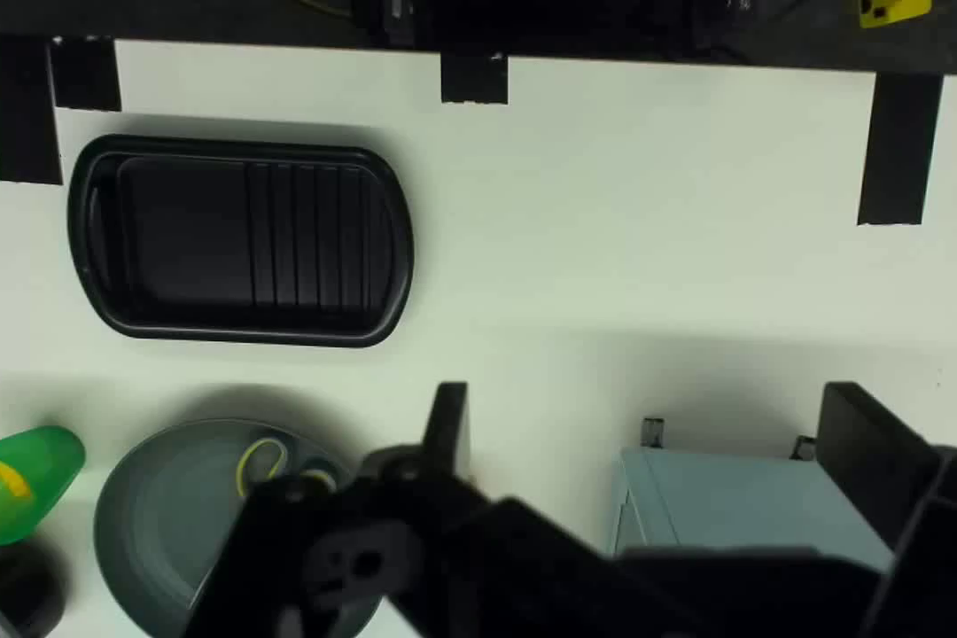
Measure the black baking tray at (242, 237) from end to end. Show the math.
Physical span ≈ 25.5 cm
Edge pixels: (69, 233), (413, 249)
Span in the image = √((413 − 69)² + (249 − 233)²) = 344 px
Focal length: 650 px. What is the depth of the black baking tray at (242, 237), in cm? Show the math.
Distance from the camera = focal length × physical span / span in the image = 650 × 25.5 / 344 = 48.2 cm
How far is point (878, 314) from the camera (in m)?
0.526
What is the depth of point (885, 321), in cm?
52.7
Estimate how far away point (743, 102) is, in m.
0.481
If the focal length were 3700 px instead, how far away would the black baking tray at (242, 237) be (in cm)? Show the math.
Distance from the camera = focal length × physical span / span in the image = 3700 × 25.5 / 344 = 274.3 cm
